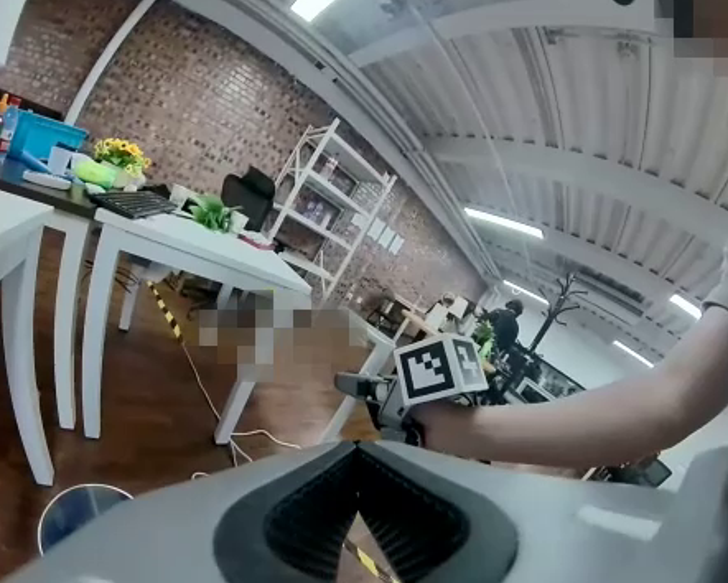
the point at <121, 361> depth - 85.6cm
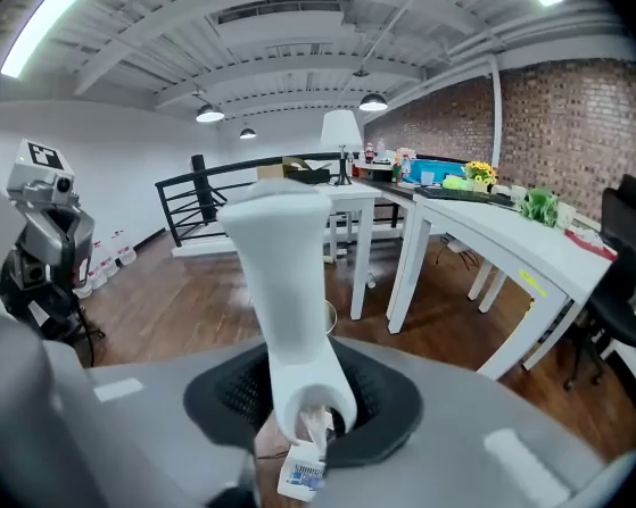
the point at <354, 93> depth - 378.9cm
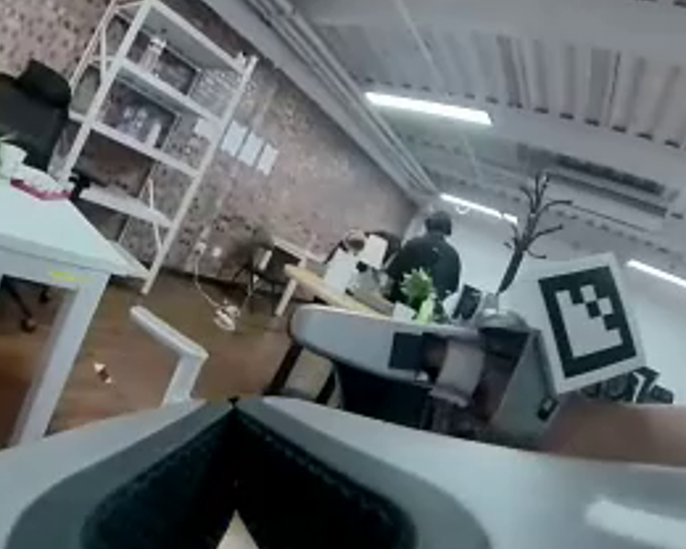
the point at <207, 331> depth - 286.2cm
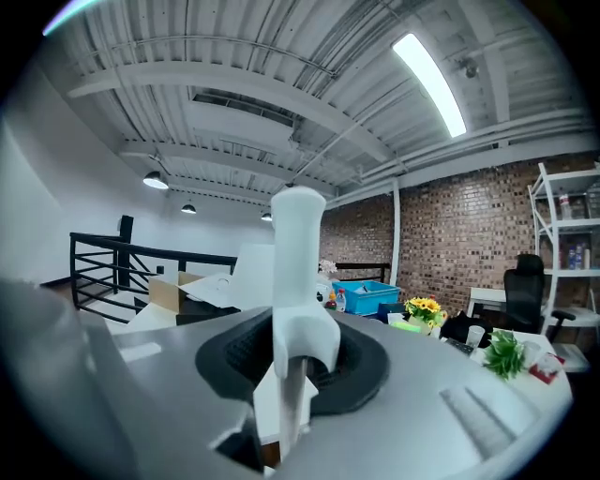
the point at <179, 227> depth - 461.1cm
